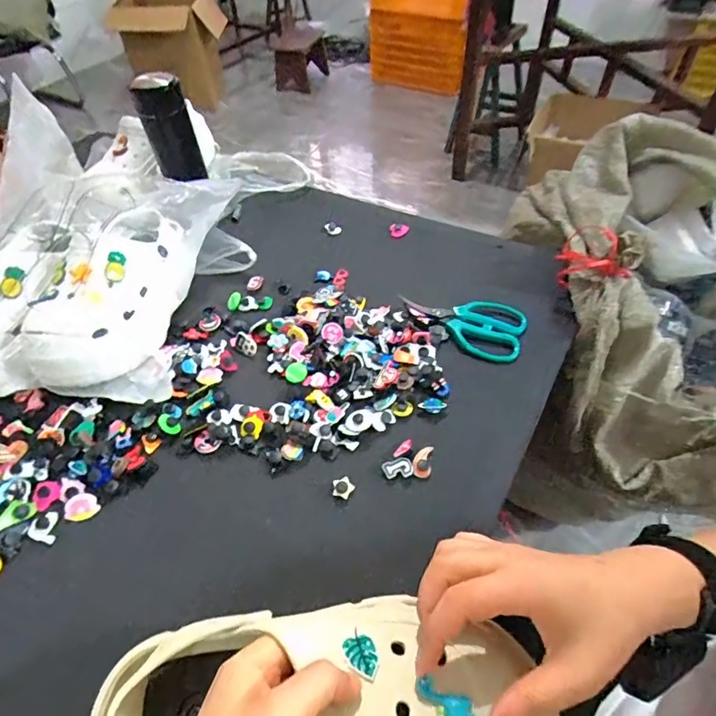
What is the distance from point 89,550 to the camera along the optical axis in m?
0.413

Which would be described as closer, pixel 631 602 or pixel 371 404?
pixel 631 602

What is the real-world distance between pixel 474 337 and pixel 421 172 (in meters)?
2.426

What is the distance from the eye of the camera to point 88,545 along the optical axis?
0.415 metres

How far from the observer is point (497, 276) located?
635mm

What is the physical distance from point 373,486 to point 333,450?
53 mm

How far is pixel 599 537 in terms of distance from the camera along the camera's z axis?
3.751ft

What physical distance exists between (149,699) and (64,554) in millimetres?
186

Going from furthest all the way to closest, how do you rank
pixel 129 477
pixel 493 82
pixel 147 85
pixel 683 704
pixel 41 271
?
pixel 493 82 > pixel 147 85 > pixel 41 271 > pixel 129 477 > pixel 683 704

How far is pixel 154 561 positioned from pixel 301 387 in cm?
21.0

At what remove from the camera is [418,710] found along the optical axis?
253mm

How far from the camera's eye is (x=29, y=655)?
0.360 meters

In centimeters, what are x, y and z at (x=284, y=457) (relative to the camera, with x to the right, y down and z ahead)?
(-7.0, 9.5, 44.5)

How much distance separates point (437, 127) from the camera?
101.90 inches

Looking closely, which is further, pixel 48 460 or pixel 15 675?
pixel 48 460

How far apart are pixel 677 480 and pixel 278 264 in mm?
598

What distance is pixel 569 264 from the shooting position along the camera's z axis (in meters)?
0.565

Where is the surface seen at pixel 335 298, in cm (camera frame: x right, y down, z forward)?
(-2.9, -7.4, 58.2)

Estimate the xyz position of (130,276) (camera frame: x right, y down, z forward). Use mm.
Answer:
(-249, -89, 512)

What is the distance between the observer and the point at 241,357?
54.1 centimetres

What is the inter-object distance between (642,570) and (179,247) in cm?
57.8

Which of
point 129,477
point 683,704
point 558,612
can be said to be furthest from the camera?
point 129,477

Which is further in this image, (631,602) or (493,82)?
(493,82)
